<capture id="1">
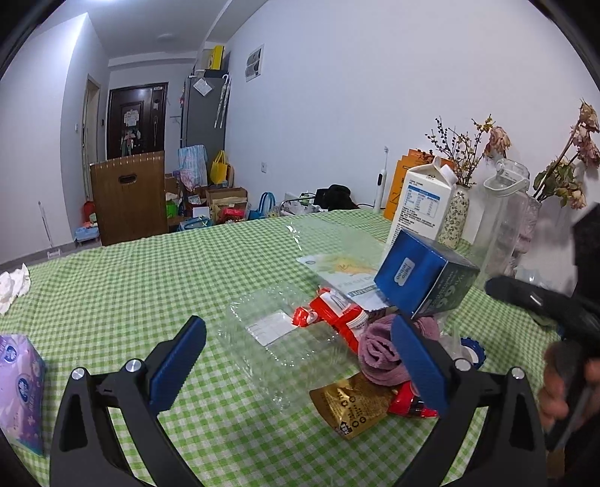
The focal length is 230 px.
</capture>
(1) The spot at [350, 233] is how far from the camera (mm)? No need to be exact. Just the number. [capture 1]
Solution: 588
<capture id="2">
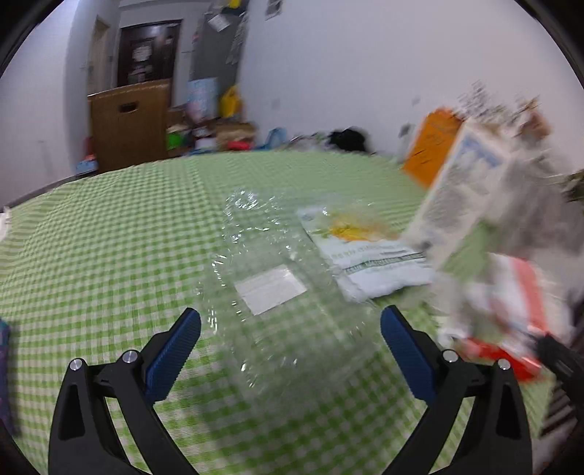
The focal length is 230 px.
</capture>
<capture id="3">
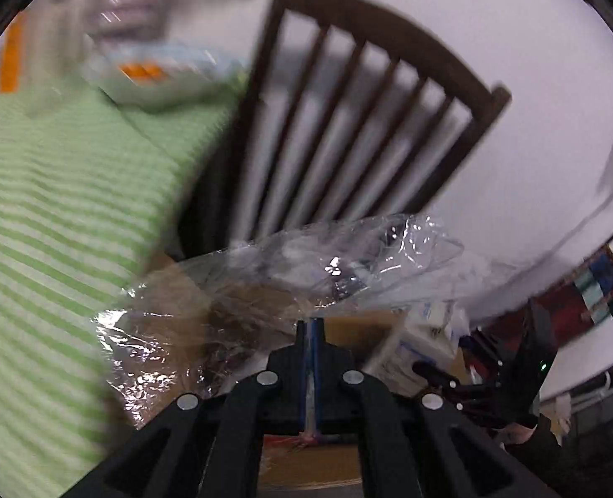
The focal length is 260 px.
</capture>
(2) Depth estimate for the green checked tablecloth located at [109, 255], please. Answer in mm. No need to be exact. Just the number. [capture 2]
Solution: 193
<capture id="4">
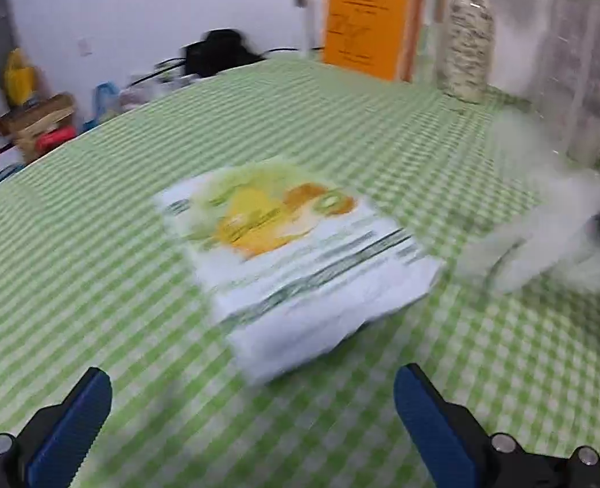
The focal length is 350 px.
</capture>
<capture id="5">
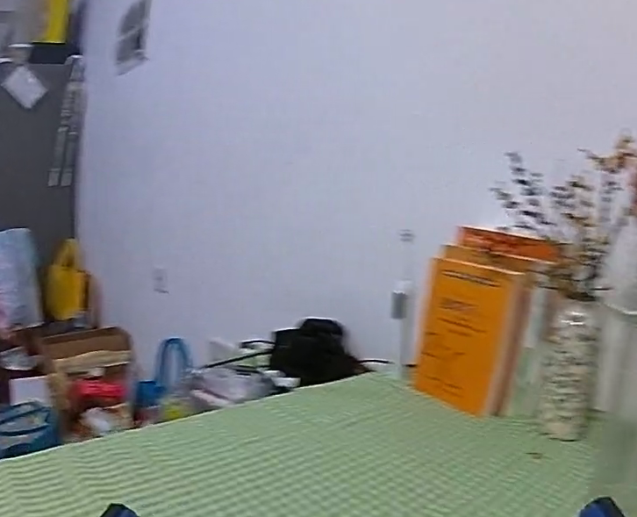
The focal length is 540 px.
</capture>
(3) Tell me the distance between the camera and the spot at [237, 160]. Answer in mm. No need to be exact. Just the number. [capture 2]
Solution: 416
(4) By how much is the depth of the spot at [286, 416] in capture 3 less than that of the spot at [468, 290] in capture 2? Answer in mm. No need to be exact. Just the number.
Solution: 148
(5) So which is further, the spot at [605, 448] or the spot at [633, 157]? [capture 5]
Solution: spot at [633, 157]
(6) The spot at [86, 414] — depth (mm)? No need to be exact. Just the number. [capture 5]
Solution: 1625
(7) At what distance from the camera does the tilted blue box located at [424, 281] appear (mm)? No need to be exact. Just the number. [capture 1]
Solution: 169
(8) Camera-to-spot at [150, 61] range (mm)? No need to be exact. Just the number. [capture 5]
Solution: 1954
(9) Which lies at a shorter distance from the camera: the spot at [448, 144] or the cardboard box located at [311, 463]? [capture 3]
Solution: cardboard box located at [311, 463]
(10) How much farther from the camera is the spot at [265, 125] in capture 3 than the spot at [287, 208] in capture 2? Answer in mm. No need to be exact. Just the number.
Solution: 55
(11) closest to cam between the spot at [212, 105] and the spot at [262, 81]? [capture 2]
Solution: spot at [262, 81]
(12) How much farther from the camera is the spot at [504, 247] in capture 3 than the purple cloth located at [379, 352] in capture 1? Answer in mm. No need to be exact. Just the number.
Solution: 575
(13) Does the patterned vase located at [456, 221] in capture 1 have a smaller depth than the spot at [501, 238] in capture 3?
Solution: Yes.
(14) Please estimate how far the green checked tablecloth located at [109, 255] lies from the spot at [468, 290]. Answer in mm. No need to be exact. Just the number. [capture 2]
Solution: 428
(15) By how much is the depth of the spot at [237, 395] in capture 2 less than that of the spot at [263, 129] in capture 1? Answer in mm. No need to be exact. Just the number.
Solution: 1549
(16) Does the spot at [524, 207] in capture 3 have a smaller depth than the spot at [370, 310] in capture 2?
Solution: No.
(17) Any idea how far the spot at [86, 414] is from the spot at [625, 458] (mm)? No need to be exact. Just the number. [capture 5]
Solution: 1635
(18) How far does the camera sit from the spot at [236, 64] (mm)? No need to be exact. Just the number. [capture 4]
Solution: 751
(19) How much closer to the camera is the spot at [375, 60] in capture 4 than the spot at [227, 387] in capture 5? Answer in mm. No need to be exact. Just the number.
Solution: 503
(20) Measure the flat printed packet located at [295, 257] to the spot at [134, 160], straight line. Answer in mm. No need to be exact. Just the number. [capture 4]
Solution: 194
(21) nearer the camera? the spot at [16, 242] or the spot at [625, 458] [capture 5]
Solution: spot at [625, 458]
